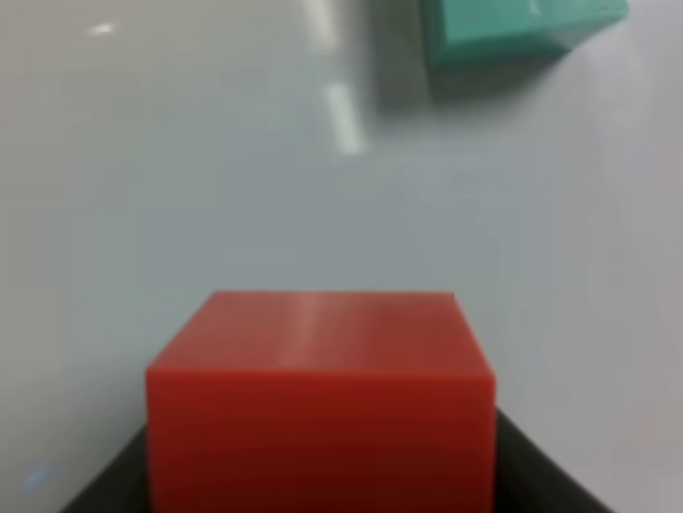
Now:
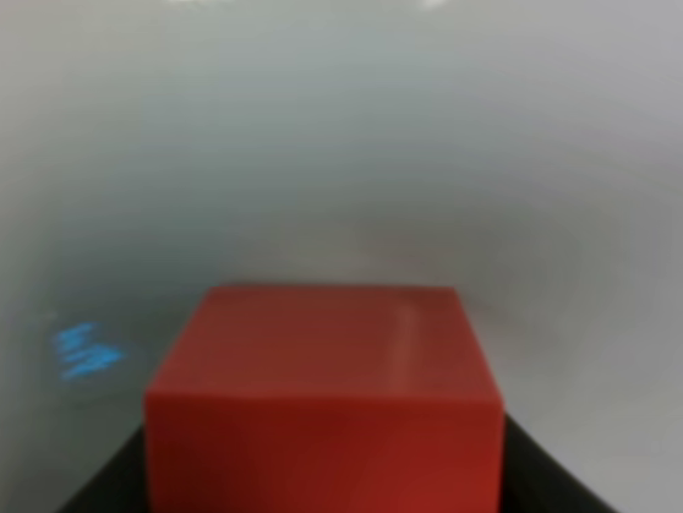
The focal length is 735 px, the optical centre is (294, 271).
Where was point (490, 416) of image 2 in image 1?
moved
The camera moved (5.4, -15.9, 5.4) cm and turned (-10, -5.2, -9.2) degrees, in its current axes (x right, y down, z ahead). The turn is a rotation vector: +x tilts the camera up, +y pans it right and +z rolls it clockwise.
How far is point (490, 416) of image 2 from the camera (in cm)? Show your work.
In image 1: it moved, so can't triangulate
Estimated depth ≈ 25.2 cm
